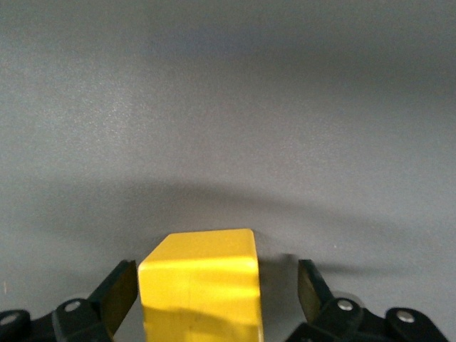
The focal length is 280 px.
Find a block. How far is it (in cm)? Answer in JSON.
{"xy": [200, 285], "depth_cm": 11.1}
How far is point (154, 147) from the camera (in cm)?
16.0
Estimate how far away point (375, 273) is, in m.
0.158
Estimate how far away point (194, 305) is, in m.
0.111
